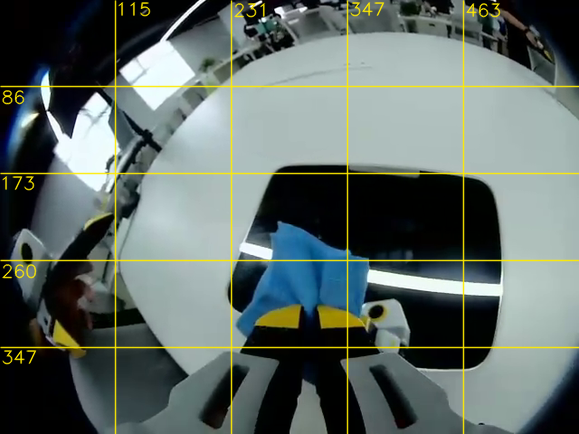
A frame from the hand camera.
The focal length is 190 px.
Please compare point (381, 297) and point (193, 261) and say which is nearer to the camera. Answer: point (381, 297)
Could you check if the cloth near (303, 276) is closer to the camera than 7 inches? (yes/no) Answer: yes
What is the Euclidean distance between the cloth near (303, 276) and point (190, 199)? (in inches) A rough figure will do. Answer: 10 inches
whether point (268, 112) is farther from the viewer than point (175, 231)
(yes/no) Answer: yes
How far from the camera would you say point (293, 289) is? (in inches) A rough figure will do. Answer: 5 inches
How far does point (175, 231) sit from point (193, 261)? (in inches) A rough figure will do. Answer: 3 inches
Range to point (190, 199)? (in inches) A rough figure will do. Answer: 11 inches
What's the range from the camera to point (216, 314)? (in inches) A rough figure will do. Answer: 6 inches
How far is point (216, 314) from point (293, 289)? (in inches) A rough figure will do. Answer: 4 inches
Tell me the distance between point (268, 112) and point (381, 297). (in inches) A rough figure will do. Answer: 13 inches
